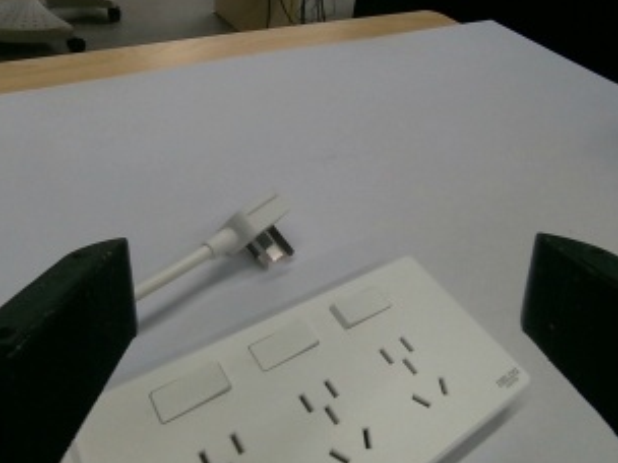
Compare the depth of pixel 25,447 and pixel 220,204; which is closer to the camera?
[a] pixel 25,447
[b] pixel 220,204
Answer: [a]
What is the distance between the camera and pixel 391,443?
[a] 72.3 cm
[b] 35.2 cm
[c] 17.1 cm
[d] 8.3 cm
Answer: [c]
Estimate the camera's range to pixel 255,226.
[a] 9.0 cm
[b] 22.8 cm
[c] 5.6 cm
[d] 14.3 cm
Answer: [b]
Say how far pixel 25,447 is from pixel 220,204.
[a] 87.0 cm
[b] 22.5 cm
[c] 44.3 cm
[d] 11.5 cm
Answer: [b]
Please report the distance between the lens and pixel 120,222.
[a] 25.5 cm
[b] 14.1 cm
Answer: [a]
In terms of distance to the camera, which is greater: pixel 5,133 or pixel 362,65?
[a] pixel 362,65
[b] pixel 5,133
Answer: [a]
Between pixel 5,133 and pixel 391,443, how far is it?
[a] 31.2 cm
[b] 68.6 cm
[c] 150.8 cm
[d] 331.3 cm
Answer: [a]
